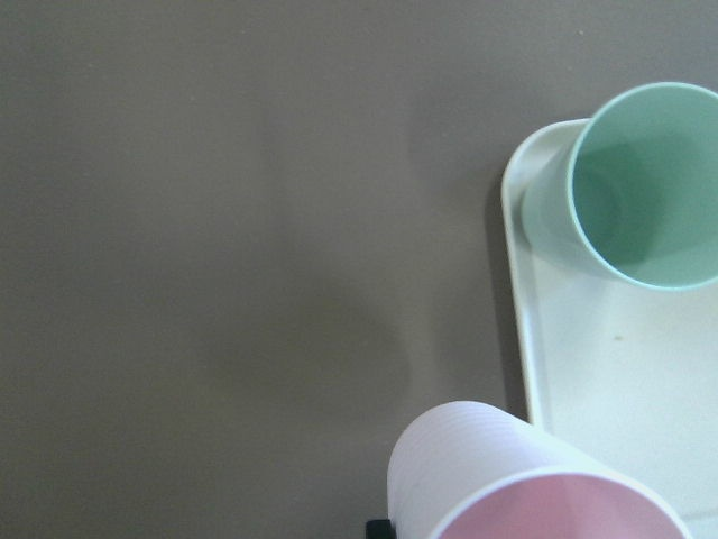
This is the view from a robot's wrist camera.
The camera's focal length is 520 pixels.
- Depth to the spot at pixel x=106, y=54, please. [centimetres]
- 27.0 cm
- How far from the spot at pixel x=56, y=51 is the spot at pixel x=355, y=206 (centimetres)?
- 17.4 cm
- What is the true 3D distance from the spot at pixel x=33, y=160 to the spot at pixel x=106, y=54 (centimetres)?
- 6.6 cm
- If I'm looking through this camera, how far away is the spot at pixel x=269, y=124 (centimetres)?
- 27.1 cm
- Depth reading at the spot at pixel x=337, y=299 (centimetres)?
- 27.0 cm
